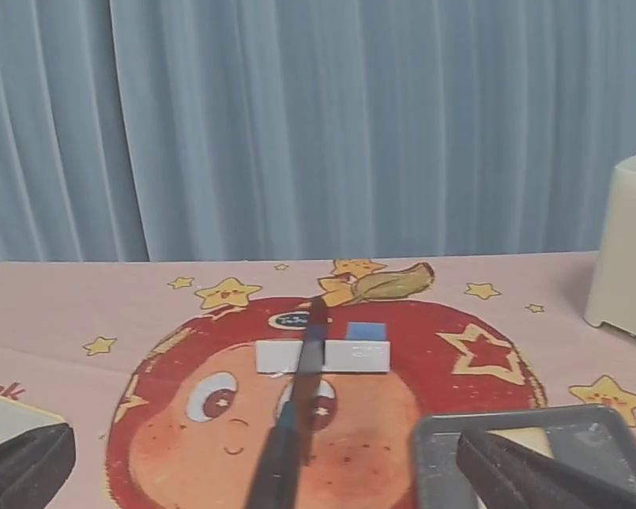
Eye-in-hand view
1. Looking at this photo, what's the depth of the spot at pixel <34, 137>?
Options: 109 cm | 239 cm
109 cm
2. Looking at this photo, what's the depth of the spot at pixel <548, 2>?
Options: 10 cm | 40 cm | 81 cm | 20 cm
81 cm
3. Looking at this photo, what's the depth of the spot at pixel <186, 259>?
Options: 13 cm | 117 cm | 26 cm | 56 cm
117 cm
